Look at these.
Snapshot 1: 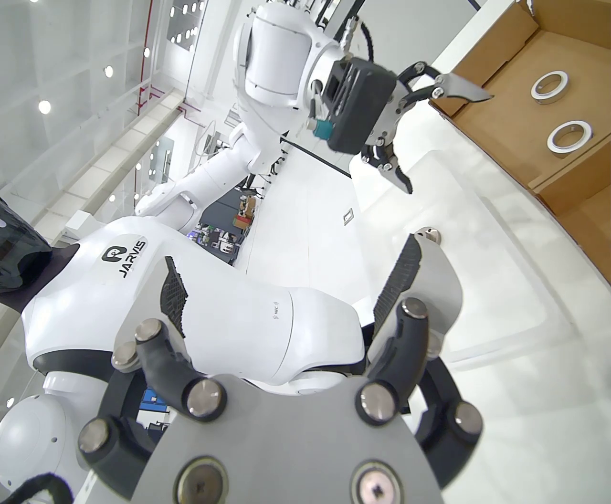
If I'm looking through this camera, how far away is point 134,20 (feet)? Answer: 13.3 ft, roughly.
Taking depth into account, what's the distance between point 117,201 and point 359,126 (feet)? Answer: It's about 21.0 ft.
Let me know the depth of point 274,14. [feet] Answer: 0.8 ft from the camera.
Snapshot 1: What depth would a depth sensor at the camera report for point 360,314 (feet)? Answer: Depth: 3.2 ft.
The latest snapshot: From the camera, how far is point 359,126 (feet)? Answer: Its depth is about 0.6 ft.
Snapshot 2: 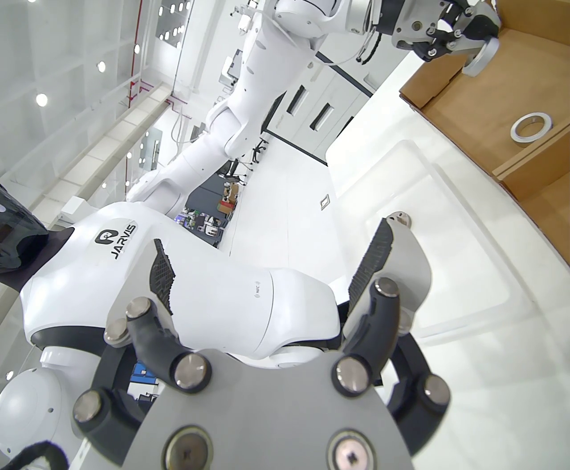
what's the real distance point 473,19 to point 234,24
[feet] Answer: Estimated: 19.0 ft.
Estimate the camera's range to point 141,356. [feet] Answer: The depth is 0.2 ft.
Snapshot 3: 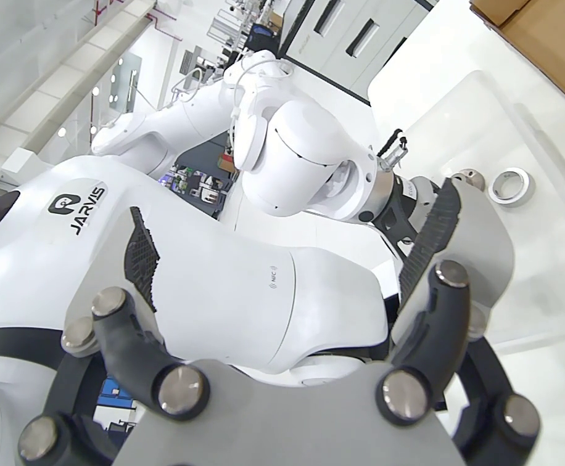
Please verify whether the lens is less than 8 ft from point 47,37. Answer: Nope.
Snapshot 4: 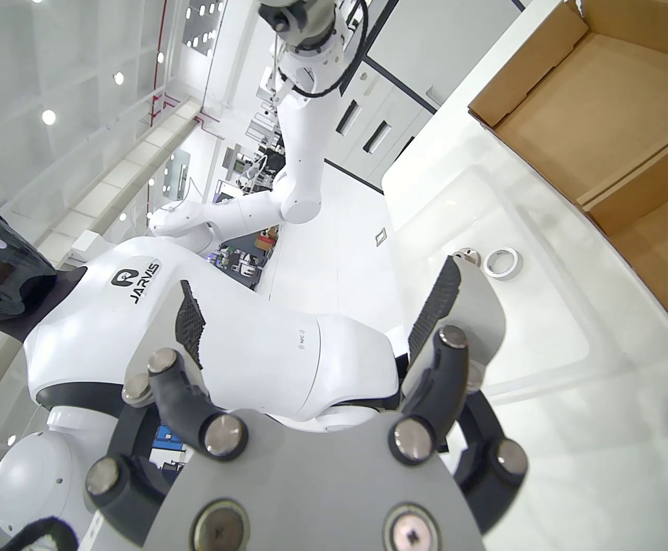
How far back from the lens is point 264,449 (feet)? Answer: I'd say 0.2 ft.
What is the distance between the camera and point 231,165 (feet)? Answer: I'd say 18.6 ft.
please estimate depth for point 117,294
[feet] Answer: It's 1.1 ft away.
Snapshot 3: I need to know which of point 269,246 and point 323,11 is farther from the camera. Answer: Point 323,11.
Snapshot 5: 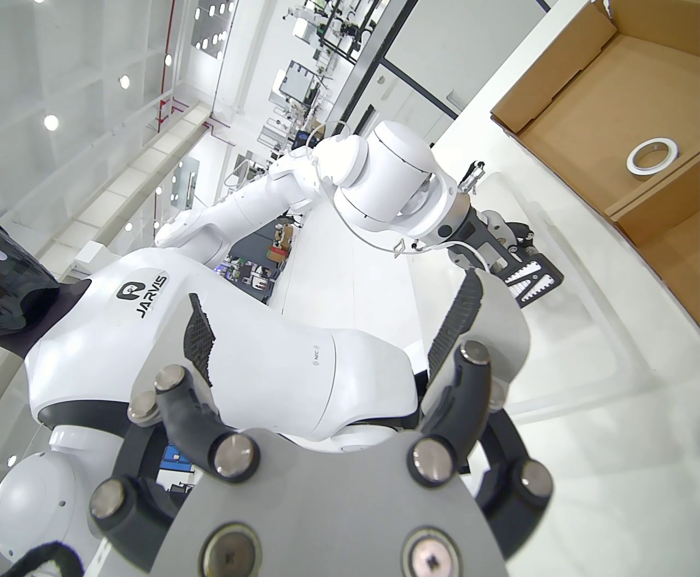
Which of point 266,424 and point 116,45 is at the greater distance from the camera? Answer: Point 116,45.
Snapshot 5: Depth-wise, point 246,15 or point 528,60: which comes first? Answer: Going with point 528,60.
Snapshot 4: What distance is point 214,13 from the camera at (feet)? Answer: Somewhere near 14.3 ft.
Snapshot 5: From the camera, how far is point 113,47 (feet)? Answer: Approximately 11.8 ft.
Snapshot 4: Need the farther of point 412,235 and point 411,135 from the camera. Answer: The more distant is point 411,135.
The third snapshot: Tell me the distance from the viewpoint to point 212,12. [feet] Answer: About 16.7 ft.
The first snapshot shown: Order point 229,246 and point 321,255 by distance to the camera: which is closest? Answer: Point 321,255, it seems.
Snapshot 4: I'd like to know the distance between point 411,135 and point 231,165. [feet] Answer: I'd say 18.4 ft.
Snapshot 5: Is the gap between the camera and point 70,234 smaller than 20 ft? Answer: Yep.
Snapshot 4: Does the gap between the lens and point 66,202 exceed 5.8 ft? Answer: Yep.
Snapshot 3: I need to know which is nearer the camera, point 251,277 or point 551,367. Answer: The closer one is point 551,367.
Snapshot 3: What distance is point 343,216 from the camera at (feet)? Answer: Roughly 1.0 ft.
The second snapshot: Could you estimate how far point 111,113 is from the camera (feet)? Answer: Roughly 16.0 ft.
